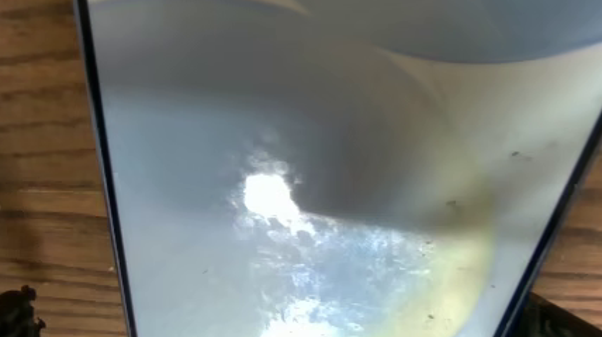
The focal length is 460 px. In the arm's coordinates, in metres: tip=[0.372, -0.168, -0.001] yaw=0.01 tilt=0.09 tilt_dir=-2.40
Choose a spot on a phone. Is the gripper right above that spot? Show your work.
Phone: at (363, 59)
Going straight down, the gripper lands at: (249, 318)
Offset right in the image ~ 0.017 m
Offset up in the image ~ 0.057 m
Image right, in the arm's axes = (cos(yaw), sin(yaw)) = (cos(0.01), sin(0.01)) = (1.000, 0.010)
Image up, in the arm's axes = (-sin(yaw), cos(yaw)) = (-0.010, 1.000)
Move = offset right * image right + offset up * image up = 0.017 * (1.000, 0.010) + 0.057 * (-0.010, 1.000) = (0.016, 0.057) m
New position = tip + move = (0.372, -0.168) + (0.016, 0.057) = (0.388, -0.111) m
Length of the move = sqrt(0.016**2 + 0.057**2) = 0.059 m
Lined up (within 0.02 m)? 0.059 >= 0.02, so no
